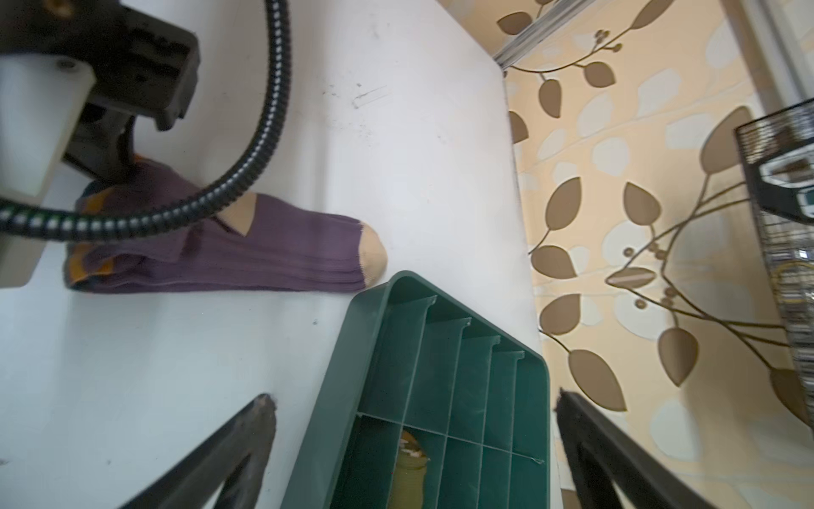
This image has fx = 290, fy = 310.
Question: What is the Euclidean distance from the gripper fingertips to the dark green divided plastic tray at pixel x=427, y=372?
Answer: Approx. 0.242 m.

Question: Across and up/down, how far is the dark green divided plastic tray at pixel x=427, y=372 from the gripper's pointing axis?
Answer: Right: 0.016 m, down: 0.175 m.

